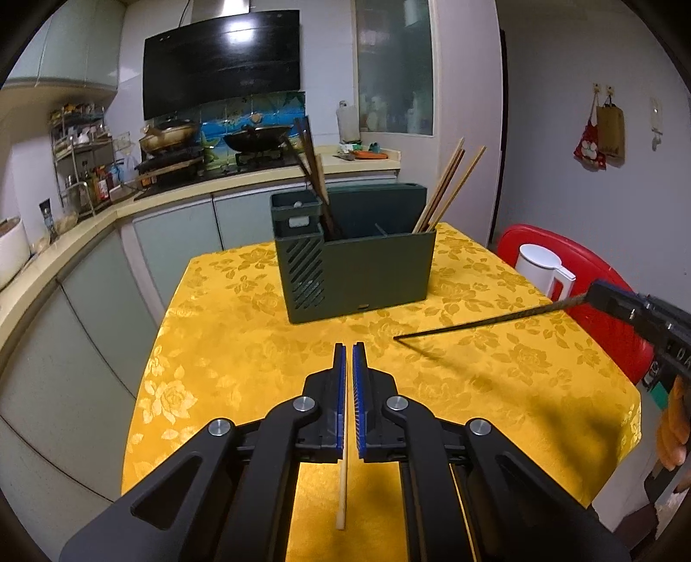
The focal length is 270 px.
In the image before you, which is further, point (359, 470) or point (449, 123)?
point (449, 123)

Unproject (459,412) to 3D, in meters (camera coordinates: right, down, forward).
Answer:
(0.118, 0.129, 0.235)

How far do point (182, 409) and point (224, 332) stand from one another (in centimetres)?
13.2

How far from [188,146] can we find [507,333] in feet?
4.269

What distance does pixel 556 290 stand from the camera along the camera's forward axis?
0.547 m

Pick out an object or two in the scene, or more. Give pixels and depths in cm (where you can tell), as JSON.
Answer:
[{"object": "yellow tablecloth", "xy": [242, 337], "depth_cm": 33.7}, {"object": "dark green utensil holder", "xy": [359, 268], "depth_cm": 33.5}, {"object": "kitchen counter", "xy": [65, 242]}, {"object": "light chopstick", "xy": [342, 489]}, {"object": "dark chopstick", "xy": [488, 322]}]

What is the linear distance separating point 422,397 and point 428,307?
159 mm

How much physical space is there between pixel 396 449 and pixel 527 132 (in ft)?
7.771

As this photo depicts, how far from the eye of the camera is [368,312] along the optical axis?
14.87 inches

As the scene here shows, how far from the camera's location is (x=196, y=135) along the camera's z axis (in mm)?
950

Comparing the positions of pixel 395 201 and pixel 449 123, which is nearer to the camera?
pixel 395 201

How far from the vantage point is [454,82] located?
2.050 feet

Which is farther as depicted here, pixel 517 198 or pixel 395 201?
pixel 517 198

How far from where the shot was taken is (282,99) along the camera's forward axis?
3.844 feet

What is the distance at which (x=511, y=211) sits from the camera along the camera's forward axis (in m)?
1.918

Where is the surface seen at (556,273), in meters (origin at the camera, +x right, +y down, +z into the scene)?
(0.543, -0.036, 0.523)

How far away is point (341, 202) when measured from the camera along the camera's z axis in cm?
32.7

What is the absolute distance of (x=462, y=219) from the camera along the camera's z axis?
0.925 m
